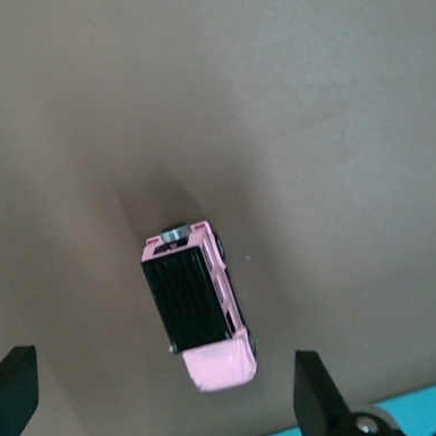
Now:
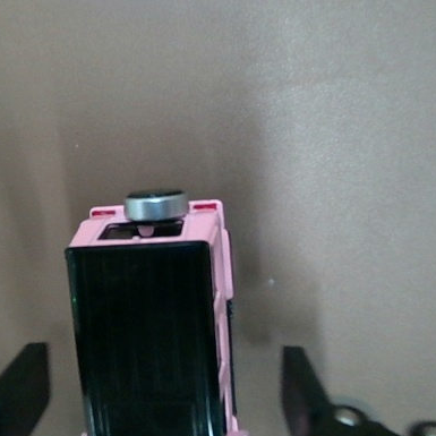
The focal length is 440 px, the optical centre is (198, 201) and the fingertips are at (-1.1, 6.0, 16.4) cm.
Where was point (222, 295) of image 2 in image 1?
[216, 266]
